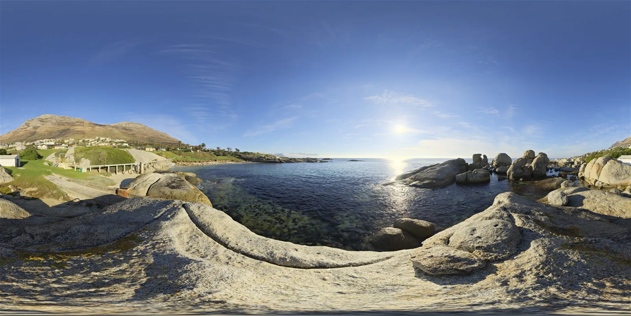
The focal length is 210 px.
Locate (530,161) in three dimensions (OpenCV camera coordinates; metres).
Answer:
(45.03, 0.78, 43.31)

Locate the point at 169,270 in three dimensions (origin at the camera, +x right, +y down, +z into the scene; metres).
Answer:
(-4.58, 3.52, 6.48)

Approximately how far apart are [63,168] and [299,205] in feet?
92.3

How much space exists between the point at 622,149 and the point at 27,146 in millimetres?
204921

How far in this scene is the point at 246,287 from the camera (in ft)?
19.3

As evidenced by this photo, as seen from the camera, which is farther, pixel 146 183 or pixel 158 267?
pixel 146 183

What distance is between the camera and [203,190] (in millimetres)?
32438

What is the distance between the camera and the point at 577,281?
17.4 feet

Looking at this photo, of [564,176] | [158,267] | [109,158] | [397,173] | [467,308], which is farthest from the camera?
[397,173]

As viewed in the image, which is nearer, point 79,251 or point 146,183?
point 79,251

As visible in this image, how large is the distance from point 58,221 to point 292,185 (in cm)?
3038

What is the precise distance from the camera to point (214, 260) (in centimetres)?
767

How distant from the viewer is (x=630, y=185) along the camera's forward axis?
78.8ft

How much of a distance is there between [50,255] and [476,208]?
3157 cm

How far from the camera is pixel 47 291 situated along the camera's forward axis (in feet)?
16.2

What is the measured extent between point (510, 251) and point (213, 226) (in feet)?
40.4

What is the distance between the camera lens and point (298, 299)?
17.3ft

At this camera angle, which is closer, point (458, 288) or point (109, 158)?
point (458, 288)

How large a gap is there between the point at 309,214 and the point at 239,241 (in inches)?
485

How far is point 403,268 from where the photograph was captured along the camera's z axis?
749 cm

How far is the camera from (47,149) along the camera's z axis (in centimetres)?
3606

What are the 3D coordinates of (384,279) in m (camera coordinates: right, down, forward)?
(2.28, 4.01, 6.85)

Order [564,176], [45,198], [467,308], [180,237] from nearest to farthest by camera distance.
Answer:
[467,308]
[180,237]
[45,198]
[564,176]
